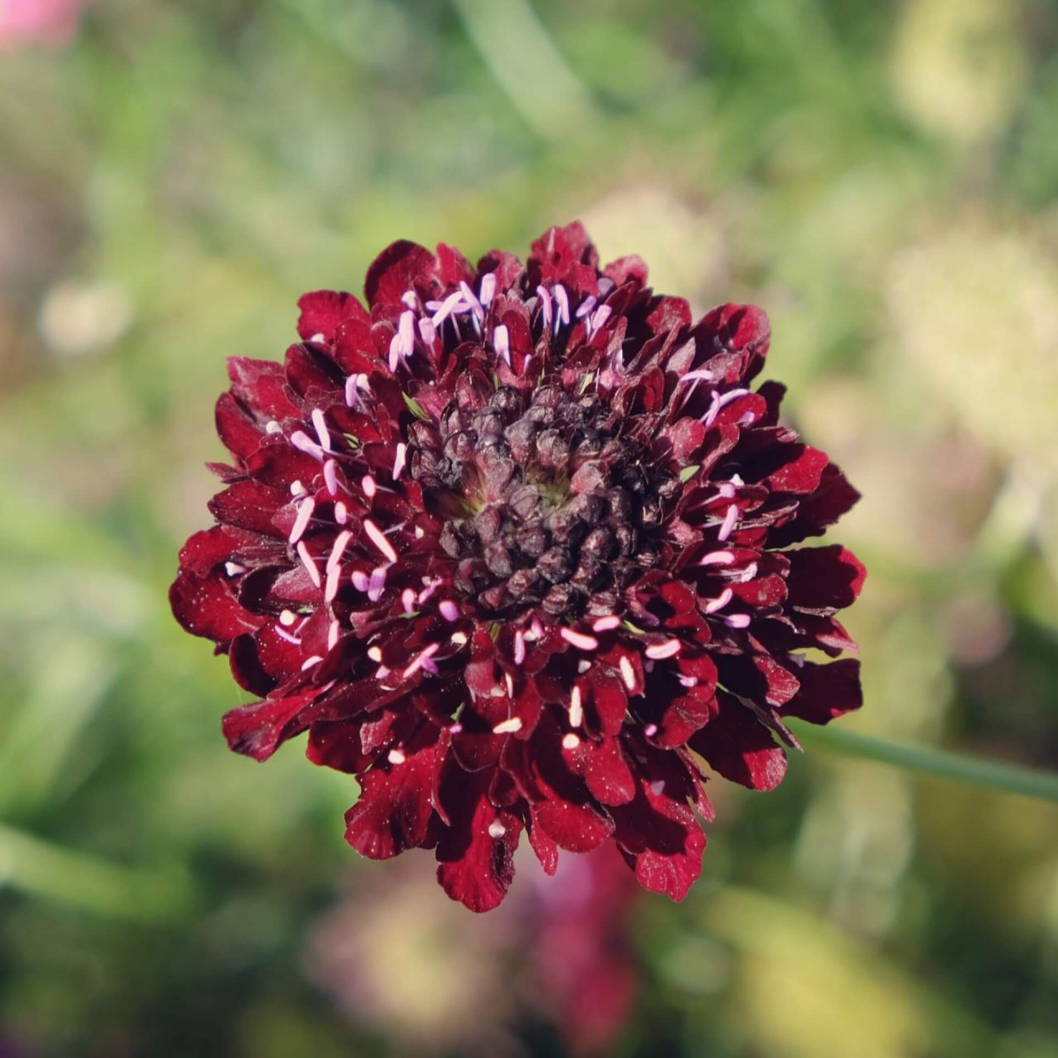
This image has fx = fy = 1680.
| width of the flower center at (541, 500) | 0.020 meters. |
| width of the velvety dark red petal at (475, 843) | 0.006 meters. |
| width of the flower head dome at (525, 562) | 0.050 meters. |
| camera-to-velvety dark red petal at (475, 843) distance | 0.121 meters. |
